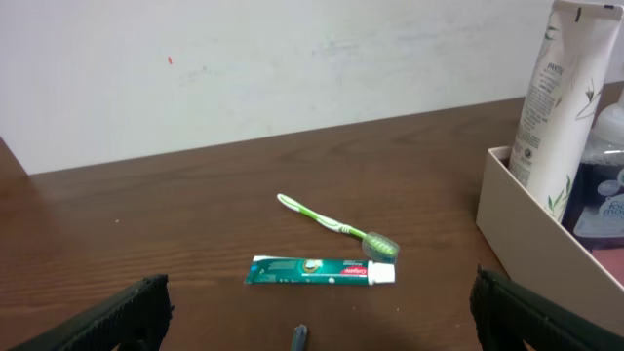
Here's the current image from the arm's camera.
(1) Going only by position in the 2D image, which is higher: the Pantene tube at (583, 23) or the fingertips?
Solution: the Pantene tube at (583, 23)
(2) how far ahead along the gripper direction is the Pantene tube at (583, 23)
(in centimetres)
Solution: 15.1 centimetres
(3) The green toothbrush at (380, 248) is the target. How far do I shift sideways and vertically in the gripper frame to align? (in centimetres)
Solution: 6.4 centimetres to the right / 12.5 centimetres down
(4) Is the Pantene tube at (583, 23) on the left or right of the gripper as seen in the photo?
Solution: right
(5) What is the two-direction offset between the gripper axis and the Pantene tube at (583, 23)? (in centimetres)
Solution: 17.1 centimetres to the right / 7.1 centimetres up
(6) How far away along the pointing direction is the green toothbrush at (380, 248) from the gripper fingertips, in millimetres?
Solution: 174 millimetres
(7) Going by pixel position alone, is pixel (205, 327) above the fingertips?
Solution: no
